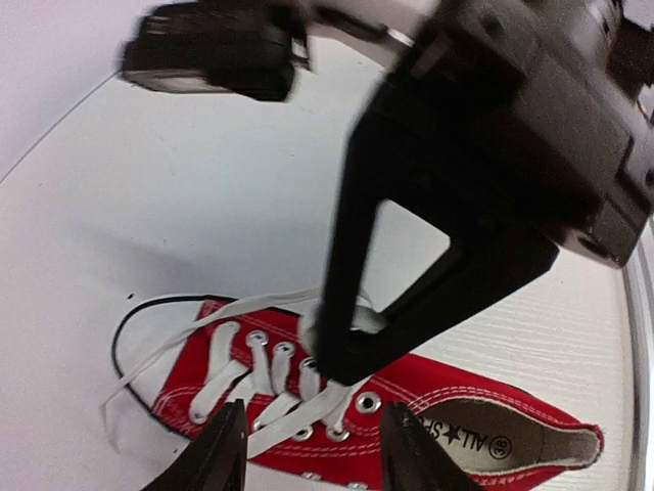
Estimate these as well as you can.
Along the camera's viewing axis, point (346, 403) is 13.0 centimeters out.
Depth-wise, point (30, 102) exceeds point (432, 355) by 19.0 centimeters.
From the lens, point (288, 369) is about 14.8 centimeters away.
